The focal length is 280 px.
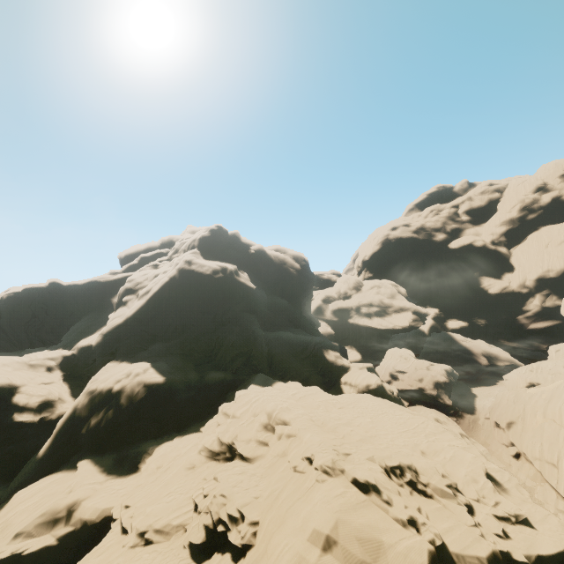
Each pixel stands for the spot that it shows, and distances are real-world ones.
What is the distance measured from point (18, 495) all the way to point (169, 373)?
15213mm

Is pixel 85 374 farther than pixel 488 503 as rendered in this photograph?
Yes

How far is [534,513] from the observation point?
20.5 metres

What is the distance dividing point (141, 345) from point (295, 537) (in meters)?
32.9

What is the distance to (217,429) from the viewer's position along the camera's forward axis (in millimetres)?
25312

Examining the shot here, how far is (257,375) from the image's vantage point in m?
36.8

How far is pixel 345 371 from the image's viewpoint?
154 feet

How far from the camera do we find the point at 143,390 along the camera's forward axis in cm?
3053

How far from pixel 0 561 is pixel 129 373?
51.4 feet

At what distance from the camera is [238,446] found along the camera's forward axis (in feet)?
74.4

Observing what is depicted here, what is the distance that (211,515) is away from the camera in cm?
1711

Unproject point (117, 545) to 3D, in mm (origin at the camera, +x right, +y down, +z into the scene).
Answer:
(-10090, 16203, 17312)

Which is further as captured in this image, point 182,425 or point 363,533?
point 182,425

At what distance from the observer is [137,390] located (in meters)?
30.2

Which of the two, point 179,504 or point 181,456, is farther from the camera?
point 181,456

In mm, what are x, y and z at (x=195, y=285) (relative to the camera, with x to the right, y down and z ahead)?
(-14054, 642, 45656)

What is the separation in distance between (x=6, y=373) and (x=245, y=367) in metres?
26.7

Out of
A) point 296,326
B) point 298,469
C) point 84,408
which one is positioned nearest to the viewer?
point 298,469

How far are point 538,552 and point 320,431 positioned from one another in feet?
46.3

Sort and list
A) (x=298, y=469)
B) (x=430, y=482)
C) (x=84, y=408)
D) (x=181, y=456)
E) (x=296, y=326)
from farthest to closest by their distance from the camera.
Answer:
(x=296, y=326) → (x=84, y=408) → (x=181, y=456) → (x=430, y=482) → (x=298, y=469)

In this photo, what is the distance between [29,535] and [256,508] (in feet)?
56.4

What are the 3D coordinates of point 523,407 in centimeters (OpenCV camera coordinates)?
(3638, 1895, 4256)

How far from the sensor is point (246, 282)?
50375 mm
